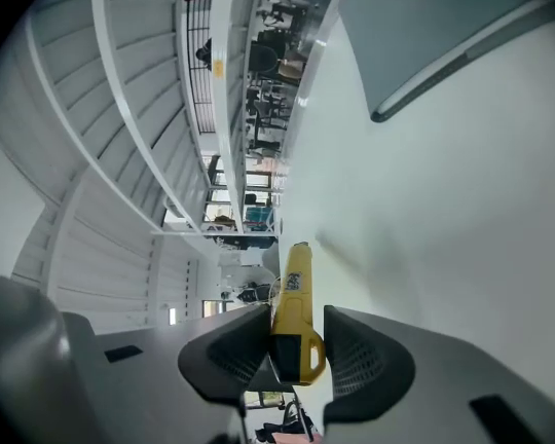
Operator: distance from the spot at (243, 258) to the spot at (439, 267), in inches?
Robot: roughly 192.1 inches
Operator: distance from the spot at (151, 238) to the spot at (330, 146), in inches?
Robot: roughly 145.7 inches
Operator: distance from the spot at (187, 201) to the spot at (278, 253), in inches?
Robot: roughly 54.7 inches
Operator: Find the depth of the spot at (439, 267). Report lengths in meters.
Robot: About 0.057 meters from the camera.
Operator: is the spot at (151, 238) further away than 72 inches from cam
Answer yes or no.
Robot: yes
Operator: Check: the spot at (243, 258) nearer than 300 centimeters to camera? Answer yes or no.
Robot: no
